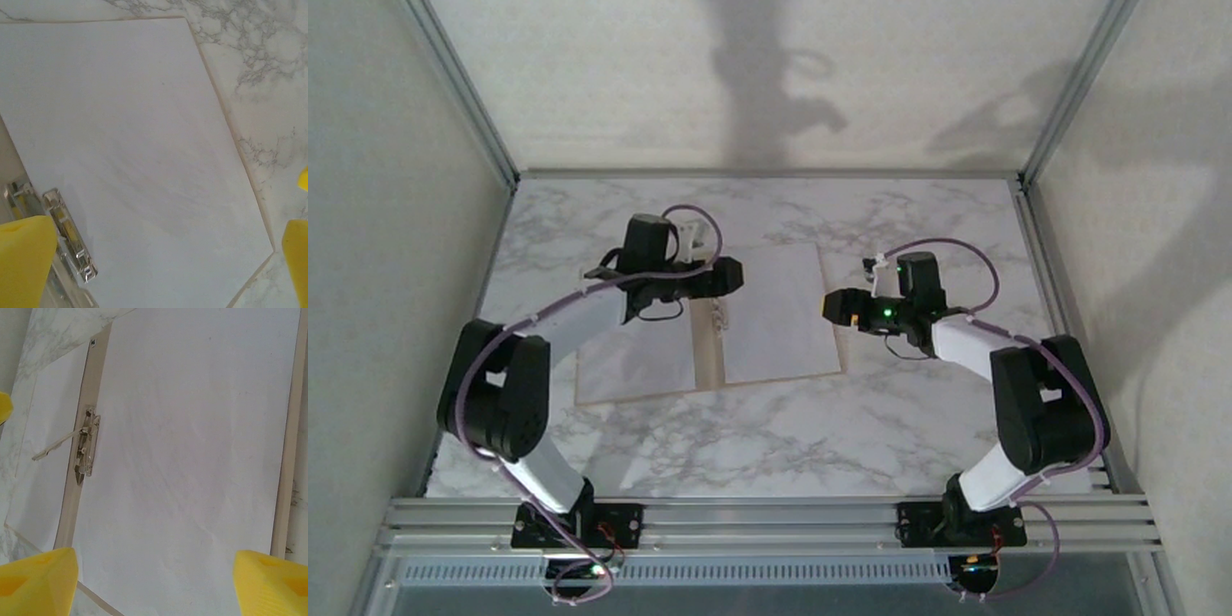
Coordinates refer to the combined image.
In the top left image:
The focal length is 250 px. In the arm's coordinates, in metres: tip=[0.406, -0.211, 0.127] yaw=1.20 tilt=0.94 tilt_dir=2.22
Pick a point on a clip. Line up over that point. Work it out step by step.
Clip: pixel (65, 237)
Where the gripper would land: (81, 221)
Error right in the picture ≈ -0.010 m
Error up in the picture ≈ -0.010 m
Picture right, in the arm's axes = (cos(yaw), sin(yaw)) = (cos(1.20), sin(1.20)) = (0.362, 0.932)
Picture up, in the arm's axes = (-sin(yaw), cos(yaw)) = (-0.932, 0.362)
Move = error right × picture right + error up × picture up = -0.010 × (0.362, 0.932) + (-0.010) × (-0.932, 0.362) = (0.006, -0.013) m
New position = tip + move = (0.406, -0.211) + (0.006, -0.013) = (0.412, -0.224) m
Length of the move = √(0.006² + (-0.013)²) = 0.014 m
Already lined up (within 0.02 m)? 0.014 < 0.02, so yes
